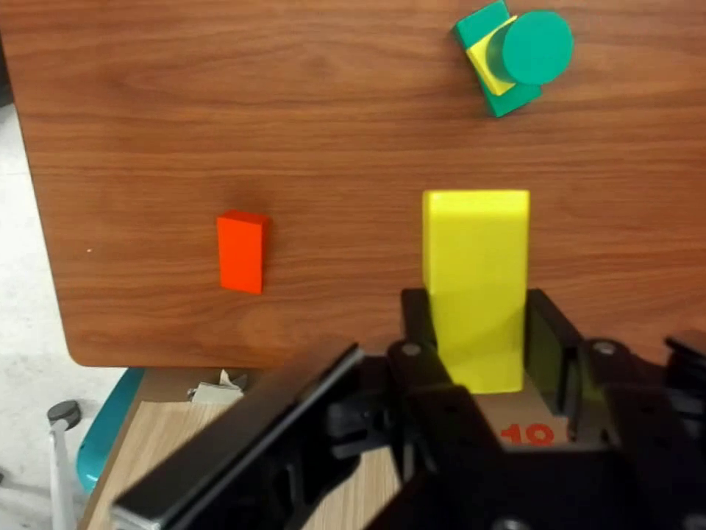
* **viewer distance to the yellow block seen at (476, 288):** 0.159 metres
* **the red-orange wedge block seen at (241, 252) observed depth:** 0.374 metres
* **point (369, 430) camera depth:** 0.119 metres
